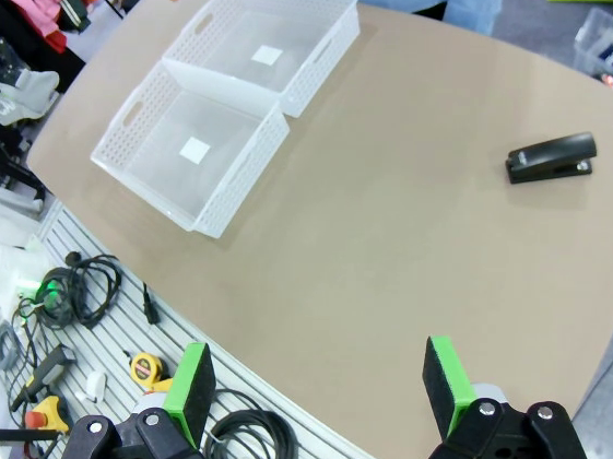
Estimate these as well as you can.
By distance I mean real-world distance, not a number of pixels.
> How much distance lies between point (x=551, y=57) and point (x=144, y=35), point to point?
163.8 centimeters
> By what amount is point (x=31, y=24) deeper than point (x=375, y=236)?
86.3 centimeters
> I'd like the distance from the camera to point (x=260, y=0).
65.6 centimeters
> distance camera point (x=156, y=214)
61.2 centimeters
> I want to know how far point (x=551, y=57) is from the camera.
143.4 centimeters
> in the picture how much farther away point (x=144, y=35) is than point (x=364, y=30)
21.6 centimeters
